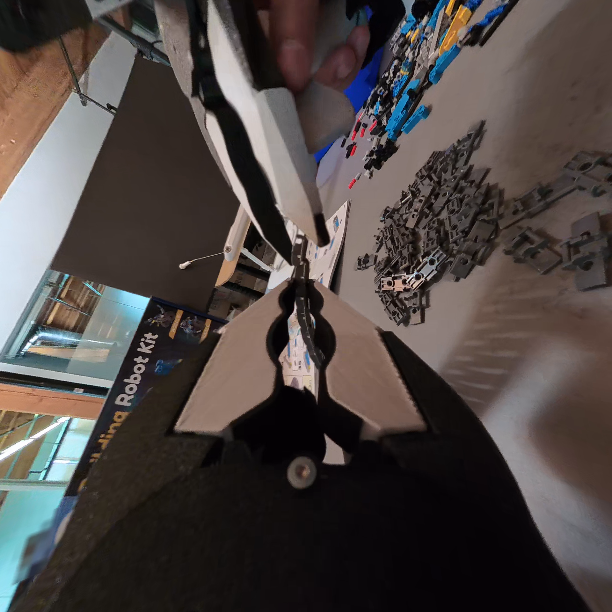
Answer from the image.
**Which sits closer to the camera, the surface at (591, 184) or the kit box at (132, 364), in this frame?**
surface at (591, 184)

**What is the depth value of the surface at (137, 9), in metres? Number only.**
3.940

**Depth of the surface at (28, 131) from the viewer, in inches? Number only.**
126.1

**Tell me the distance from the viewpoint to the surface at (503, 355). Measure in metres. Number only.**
0.146

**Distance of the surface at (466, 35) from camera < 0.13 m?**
No

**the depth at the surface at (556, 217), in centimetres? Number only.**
14.4

